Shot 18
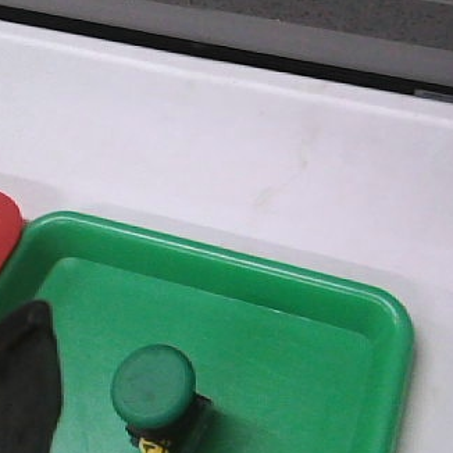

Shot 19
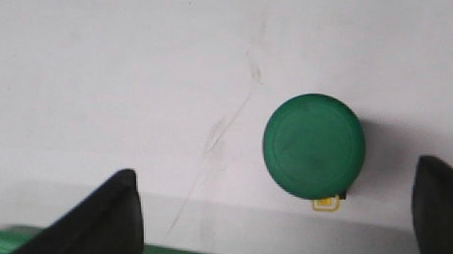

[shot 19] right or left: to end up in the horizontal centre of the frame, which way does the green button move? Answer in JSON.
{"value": "left"}

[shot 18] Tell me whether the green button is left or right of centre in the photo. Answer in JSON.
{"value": "left"}

